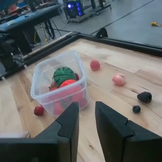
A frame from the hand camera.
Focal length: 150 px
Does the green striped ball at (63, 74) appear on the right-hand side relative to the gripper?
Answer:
No
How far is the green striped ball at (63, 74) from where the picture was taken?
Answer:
14.9 inches
